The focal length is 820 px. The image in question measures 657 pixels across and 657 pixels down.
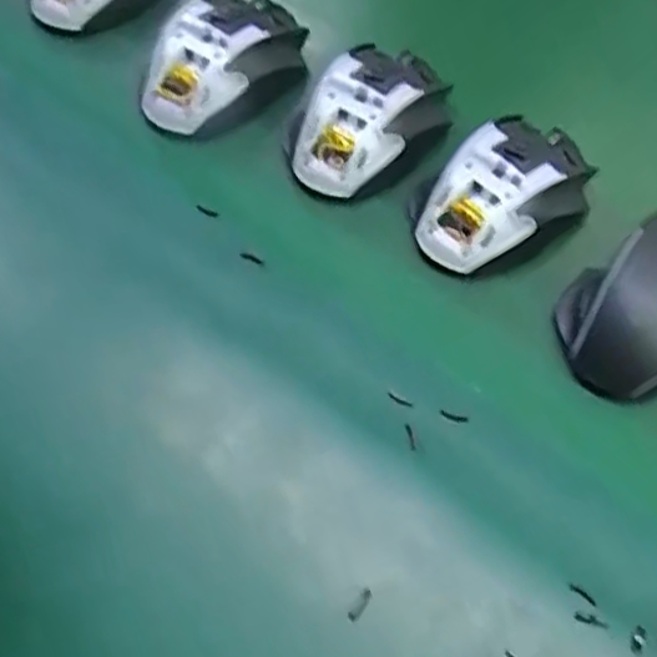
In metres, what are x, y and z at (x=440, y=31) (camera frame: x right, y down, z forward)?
(0.130, -0.342, 0.956)

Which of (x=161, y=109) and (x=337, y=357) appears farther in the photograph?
(x=161, y=109)

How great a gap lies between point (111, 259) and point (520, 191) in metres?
0.222

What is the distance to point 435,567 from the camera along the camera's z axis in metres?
0.341

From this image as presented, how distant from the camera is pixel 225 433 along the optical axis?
0.388 m

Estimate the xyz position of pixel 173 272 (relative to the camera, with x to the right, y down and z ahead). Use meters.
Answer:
(-0.082, -0.030, 0.443)

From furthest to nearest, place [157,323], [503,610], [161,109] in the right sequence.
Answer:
[161,109] → [157,323] → [503,610]

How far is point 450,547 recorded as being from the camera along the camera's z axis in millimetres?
346

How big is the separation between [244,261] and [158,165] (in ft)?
0.305

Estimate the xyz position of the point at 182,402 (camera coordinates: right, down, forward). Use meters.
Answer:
(-0.071, 0.036, 0.401)

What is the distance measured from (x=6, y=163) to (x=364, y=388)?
0.253 metres

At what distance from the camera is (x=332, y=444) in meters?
0.376

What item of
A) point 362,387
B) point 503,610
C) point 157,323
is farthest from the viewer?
point 157,323

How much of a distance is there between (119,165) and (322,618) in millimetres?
280

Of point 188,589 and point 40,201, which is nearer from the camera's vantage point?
point 188,589

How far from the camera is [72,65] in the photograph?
538 mm

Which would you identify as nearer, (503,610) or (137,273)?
(503,610)

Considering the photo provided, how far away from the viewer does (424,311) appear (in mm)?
419

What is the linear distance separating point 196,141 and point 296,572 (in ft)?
0.887

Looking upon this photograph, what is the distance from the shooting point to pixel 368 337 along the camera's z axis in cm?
41.0

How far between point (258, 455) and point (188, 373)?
6.1 centimetres

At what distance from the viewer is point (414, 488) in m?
0.362

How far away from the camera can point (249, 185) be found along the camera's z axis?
0.470 m
